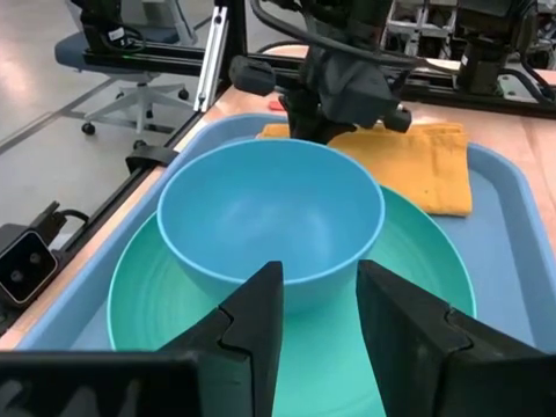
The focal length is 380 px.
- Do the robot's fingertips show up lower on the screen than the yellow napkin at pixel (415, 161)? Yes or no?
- Yes.
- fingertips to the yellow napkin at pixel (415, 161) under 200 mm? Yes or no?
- No.
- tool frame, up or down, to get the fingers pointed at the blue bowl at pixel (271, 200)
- Down.
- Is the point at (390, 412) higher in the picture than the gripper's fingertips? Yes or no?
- No.
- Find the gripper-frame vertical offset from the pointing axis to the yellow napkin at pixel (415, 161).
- Down by 31 mm.
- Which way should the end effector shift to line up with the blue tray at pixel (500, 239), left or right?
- Right.
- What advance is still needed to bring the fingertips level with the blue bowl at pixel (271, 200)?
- 173 mm.
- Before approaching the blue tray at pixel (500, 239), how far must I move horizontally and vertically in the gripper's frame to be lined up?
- Right by 184 mm; down by 83 mm.
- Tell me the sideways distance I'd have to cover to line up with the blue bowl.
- Left by 19 mm.
